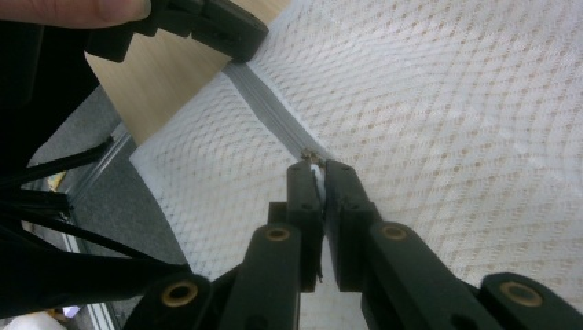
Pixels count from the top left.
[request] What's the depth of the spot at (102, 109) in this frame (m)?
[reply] The depth is 1.19 meters.
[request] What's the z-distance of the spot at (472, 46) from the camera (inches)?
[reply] 5 inches or so.
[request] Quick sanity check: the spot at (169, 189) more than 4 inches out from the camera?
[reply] yes
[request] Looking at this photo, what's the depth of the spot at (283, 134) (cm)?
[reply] Looks like 17 centimeters.
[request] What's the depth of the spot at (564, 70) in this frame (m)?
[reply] The depth is 0.12 meters.
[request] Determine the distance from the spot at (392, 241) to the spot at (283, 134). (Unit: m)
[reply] Estimated: 0.11 meters.
